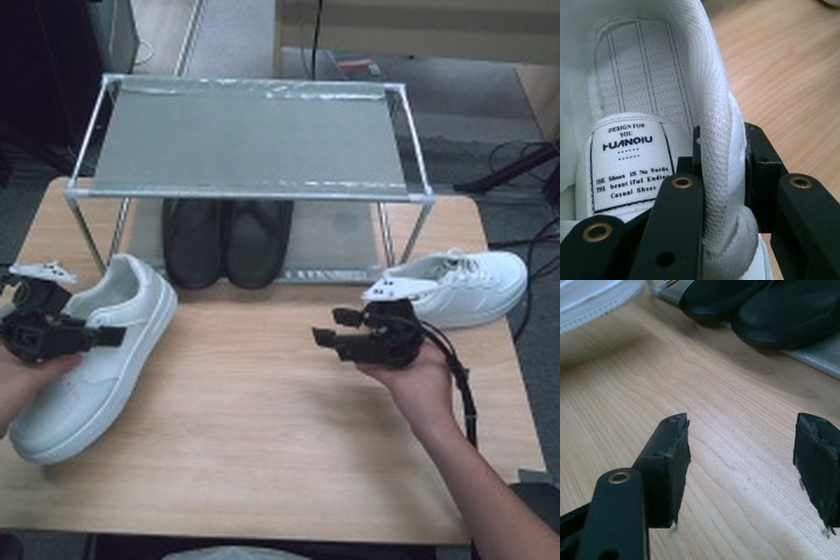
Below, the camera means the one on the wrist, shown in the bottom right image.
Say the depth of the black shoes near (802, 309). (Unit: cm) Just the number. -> 22.3
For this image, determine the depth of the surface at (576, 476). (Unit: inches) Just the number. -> 8.9
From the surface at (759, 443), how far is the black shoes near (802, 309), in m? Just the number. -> 0.131
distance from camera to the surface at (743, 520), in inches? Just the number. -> 6.5
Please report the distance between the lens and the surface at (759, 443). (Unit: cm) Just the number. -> 19.6
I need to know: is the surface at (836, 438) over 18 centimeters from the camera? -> no
